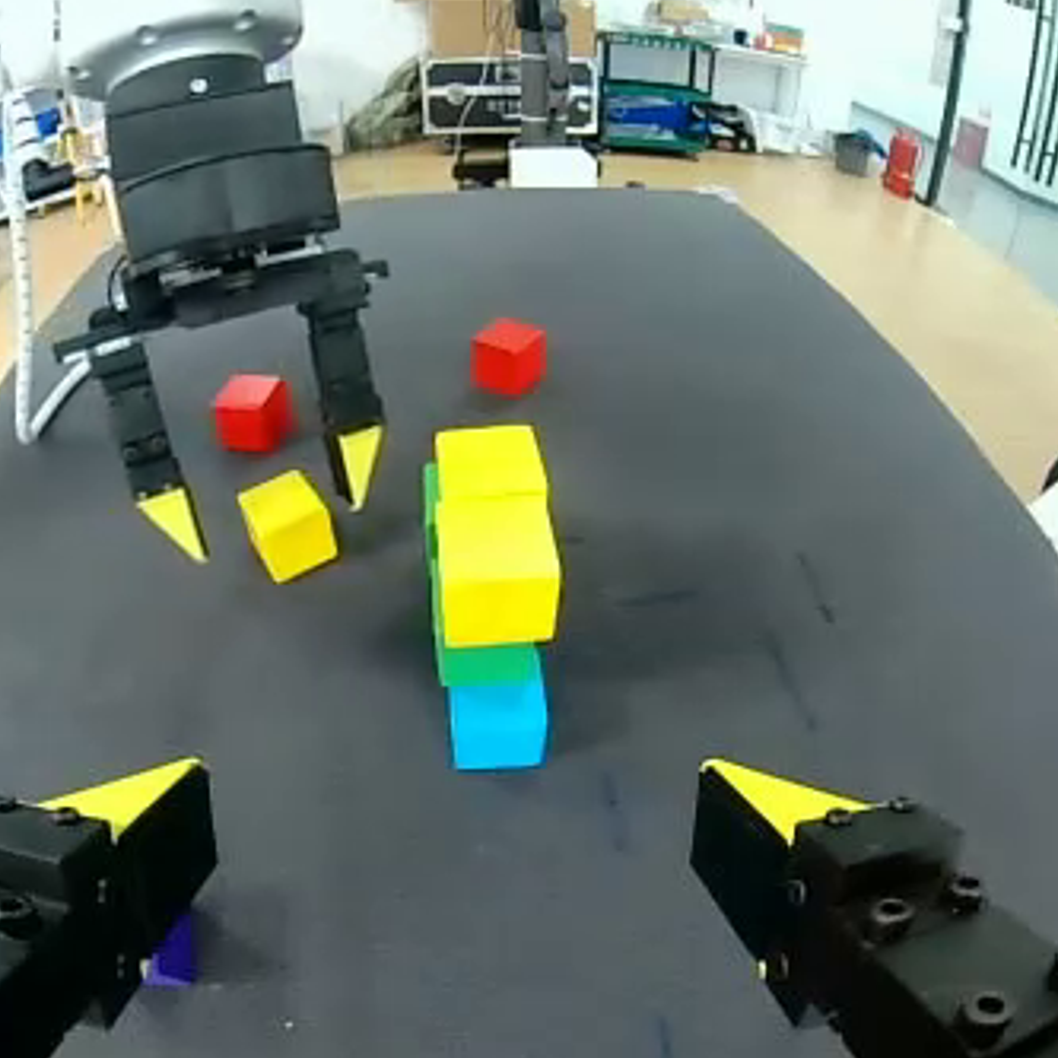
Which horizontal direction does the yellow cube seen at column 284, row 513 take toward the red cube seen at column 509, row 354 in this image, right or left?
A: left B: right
B
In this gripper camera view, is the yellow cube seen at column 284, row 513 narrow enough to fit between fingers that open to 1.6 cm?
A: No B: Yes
A
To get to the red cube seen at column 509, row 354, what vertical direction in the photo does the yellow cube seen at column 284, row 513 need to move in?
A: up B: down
A
